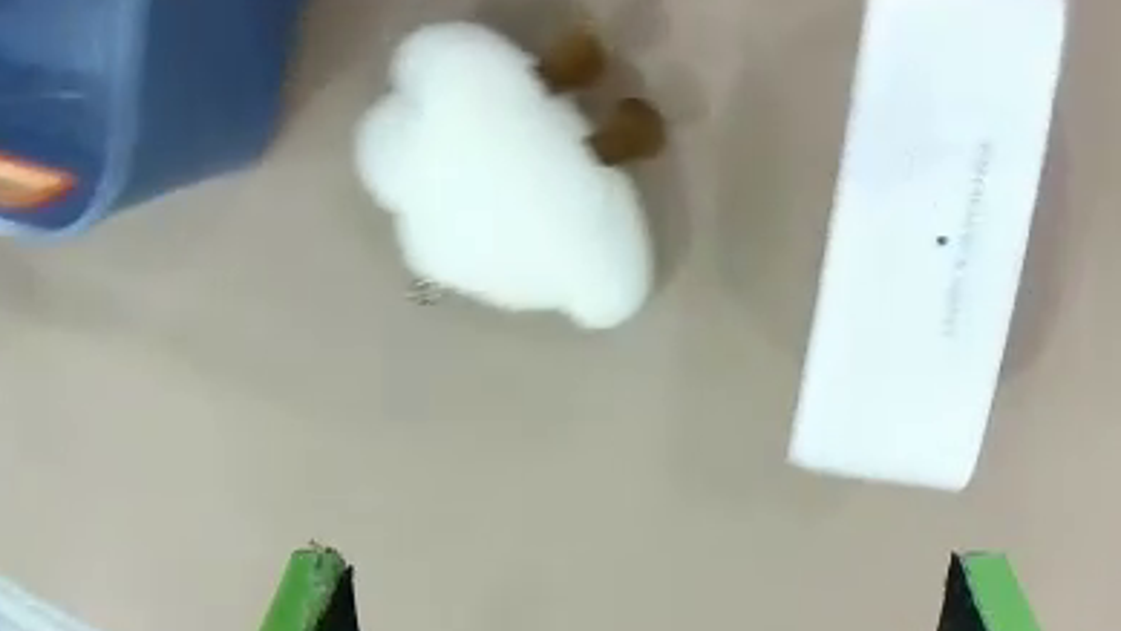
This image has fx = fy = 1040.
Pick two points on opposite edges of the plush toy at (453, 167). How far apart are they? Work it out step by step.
True size ~ 8.9 cm
Edges: (354, 159), (633, 182)
Apparent size = sqrt((633 - 354)**2 + (182 - 159)**2) = 280 px
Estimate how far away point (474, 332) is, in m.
0.362
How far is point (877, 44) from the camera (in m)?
0.239
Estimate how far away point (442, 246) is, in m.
0.316
